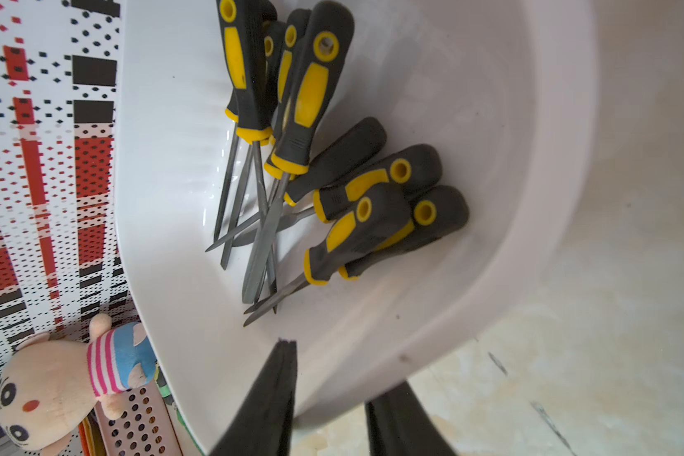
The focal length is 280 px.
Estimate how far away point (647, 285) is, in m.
0.077
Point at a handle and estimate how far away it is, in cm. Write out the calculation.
Pixel: (325, 43)
Edges: (291, 81), (332, 94)
Apparent size = √((332 - 291)² + (94 - 81)²) = 43 px
Real size ≈ 1.5 cm
Depth = focal length × real size / apparent size = 280 × 1.5 / 43 = 9.8 cm
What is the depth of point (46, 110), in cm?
17.7
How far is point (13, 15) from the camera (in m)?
0.137
